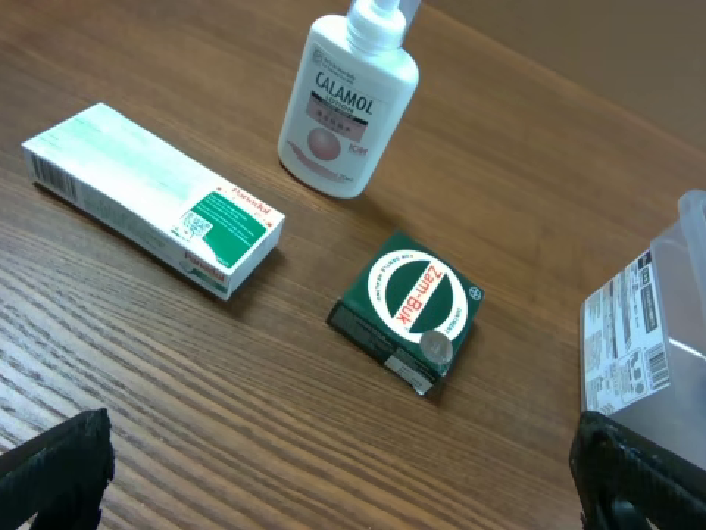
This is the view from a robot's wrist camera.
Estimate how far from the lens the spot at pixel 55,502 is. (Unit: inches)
The camera is separated from the spot at pixel 55,502 by 3.1 in.

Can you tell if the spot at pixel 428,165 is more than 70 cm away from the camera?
No

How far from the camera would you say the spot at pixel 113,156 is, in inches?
The spot at pixel 113,156 is at a depth of 9.2 in.

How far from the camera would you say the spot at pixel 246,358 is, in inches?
Looking through the camera, the spot at pixel 246,358 is about 8.8 in away.

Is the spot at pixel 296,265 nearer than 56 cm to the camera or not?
Yes

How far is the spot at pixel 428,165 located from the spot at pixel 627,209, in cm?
A straight line from the spot at pixel 428,165 to the spot at pixel 627,209 would be 19.6 cm long.

